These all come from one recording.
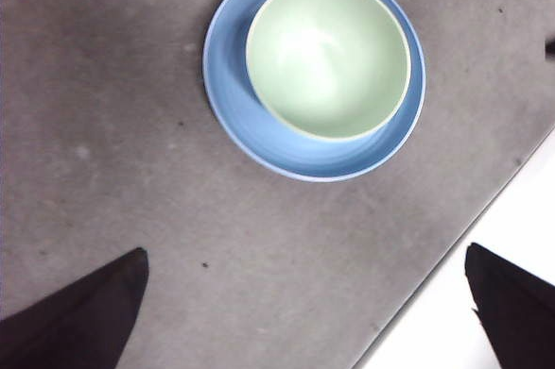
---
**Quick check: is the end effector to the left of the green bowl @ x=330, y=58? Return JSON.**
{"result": true}

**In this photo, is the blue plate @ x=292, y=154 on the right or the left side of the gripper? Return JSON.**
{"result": "left"}

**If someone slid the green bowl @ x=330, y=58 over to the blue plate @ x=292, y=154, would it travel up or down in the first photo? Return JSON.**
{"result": "down"}

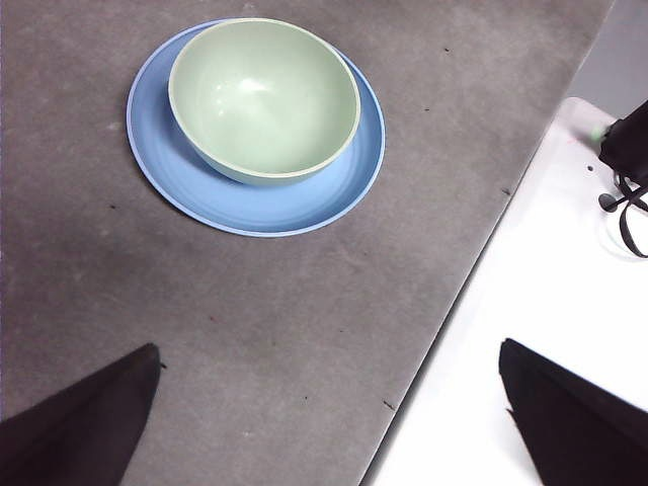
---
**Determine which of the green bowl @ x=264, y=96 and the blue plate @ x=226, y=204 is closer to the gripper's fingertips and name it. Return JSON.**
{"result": "blue plate"}

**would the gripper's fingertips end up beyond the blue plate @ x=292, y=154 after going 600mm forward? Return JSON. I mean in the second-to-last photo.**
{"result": true}

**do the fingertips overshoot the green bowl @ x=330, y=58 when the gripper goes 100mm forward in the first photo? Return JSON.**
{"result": false}

